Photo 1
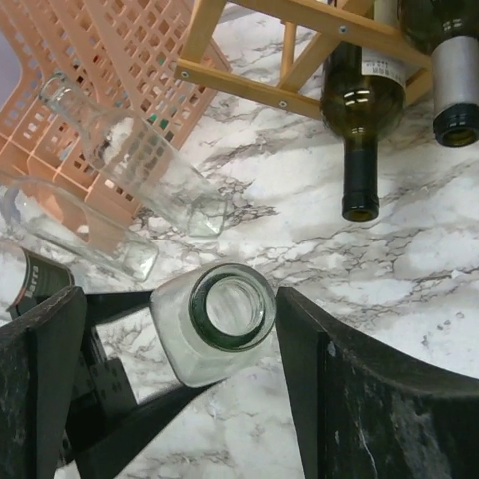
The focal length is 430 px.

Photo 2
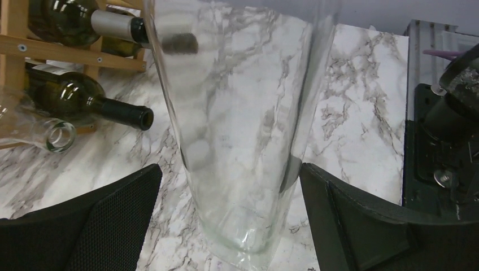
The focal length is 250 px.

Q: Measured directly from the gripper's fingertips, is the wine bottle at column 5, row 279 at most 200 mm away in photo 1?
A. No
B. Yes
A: A.
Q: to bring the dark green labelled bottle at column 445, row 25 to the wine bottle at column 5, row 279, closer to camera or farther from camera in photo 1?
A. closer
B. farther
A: B.
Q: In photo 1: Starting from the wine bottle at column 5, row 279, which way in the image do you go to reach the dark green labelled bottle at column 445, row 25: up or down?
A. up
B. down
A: A.
